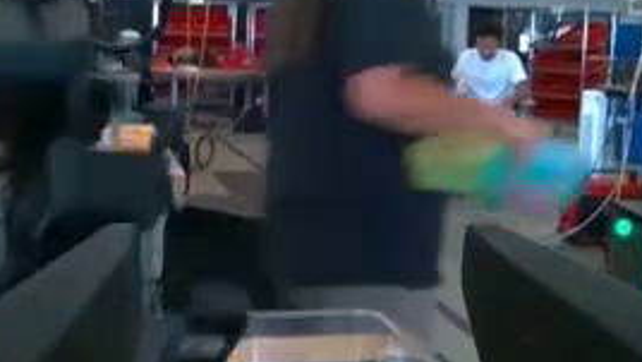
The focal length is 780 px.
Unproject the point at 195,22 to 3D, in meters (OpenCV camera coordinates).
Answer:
(-0.849, -1.064, 5.089)

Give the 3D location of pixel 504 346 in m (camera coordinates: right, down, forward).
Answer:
(0.022, 0.020, 0.098)

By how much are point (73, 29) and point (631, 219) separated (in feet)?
11.255

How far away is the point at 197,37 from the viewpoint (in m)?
5.091

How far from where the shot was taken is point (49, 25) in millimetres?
356

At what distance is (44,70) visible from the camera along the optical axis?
1.166 ft

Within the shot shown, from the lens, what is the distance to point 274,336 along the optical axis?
0.683 metres

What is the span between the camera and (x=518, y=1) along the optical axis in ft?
17.565

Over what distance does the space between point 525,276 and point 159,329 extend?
0.278 meters

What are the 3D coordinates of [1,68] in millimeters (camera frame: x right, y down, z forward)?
(-152, -53, 351)

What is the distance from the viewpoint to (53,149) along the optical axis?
359 millimetres

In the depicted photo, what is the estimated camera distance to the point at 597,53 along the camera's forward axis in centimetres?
529.3

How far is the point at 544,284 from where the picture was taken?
89mm

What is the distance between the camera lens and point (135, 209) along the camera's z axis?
35.1 centimetres

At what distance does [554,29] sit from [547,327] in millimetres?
5580
